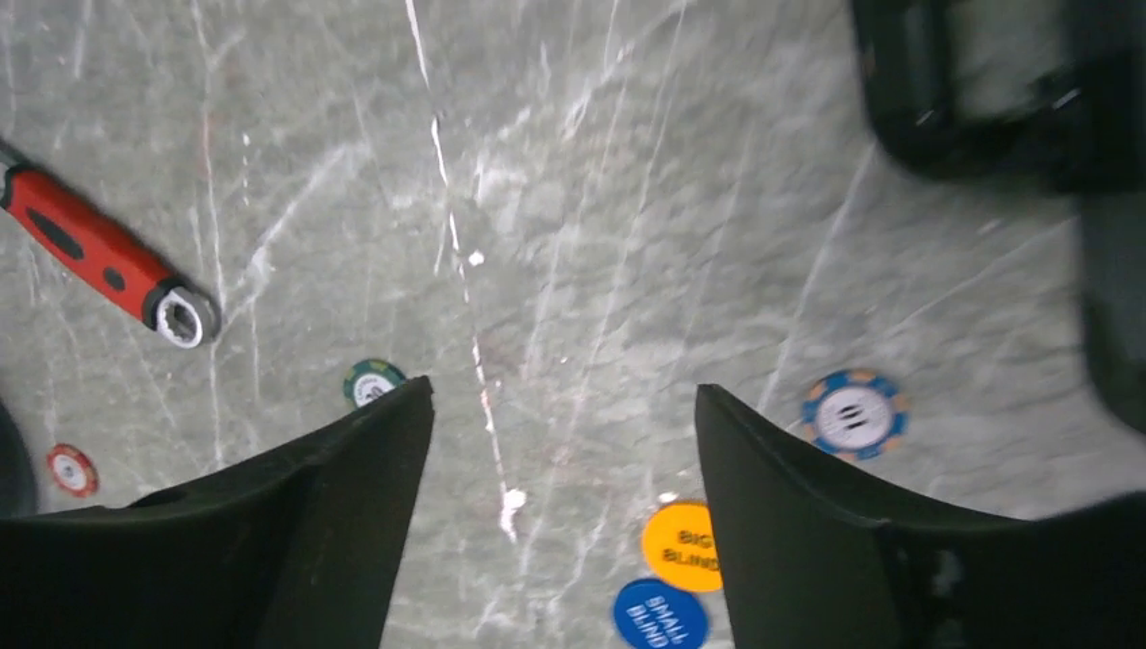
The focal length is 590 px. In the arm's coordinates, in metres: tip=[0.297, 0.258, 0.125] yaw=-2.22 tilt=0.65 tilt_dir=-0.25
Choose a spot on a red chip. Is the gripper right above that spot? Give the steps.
Red chip: pixel (72, 469)
Going straight down, the gripper lands at: (645, 298)
Error right in the image ~ -0.386 m
Error up in the image ~ -0.143 m
Image right, in the arm's axes = (cos(yaw), sin(yaw)) = (cos(-2.22), sin(-2.22)) = (-0.605, -0.797)
Image up, in the arm's axes = (-sin(yaw), cos(yaw)) = (0.797, -0.605)
Move = error right * image right + error up * image up = -0.386 * (-0.605, -0.797) + (-0.143) * (0.797, -0.605) = (0.120, 0.394) m
Target = tip + move = (0.297, 0.258) + (0.120, 0.394) = (0.417, 0.652) m
Length of the move = sqrt(0.120**2 + 0.394**2) = 0.412 m
Lined up (within 0.02 m)? 0.412 >= 0.02, so no
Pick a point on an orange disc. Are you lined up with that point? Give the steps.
Orange disc: pixel (680, 544)
Going straight down, the gripper lands at: (645, 298)
Error right in the image ~ 0.020 m
Error up in the image ~ -0.120 m
Image right, in the arm's axes = (cos(yaw), sin(yaw)) = (cos(-2.22), sin(-2.22)) = (-0.605, -0.797)
Image up, in the arm's axes = (-sin(yaw), cos(yaw)) = (0.797, -0.605)
Move = error right * image right + error up * image up = 0.020 * (-0.605, -0.797) + (-0.120) * (0.797, -0.605) = (-0.108, 0.057) m
Target = tip + move = (0.297, 0.258) + (-0.108, 0.057) = (0.189, 0.315) m
Length of the move = sqrt((-0.108)**2 + 0.057**2) = 0.122 m
Lined up (within 0.02 m)? 0.122 >= 0.02, so no
